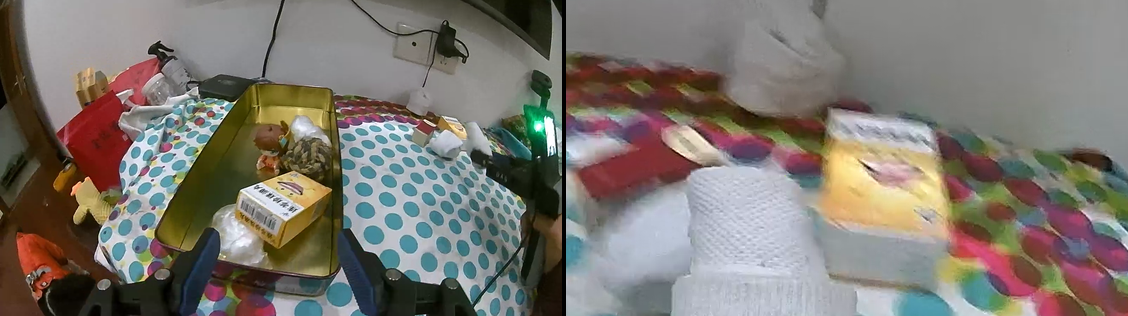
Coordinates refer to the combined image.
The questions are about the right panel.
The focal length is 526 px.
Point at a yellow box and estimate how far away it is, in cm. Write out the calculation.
Pixel: (884, 186)
Opposite edges: (816, 191), (950, 209)
Size in pixels = sqrt((950 - 816)**2 + (209 - 191)**2) = 135 px
Physical size ~ 5.5 cm
Distance from the camera = focal length * physical size / size in pixels = 526 * 5.5 / 135 = 21.4 cm
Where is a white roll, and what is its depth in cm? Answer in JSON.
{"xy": [786, 58], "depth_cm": 27.4}
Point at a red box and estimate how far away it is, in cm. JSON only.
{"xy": [637, 169], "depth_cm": 20.9}
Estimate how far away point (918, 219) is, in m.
0.197
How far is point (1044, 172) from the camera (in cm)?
28.9
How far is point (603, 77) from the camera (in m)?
0.332
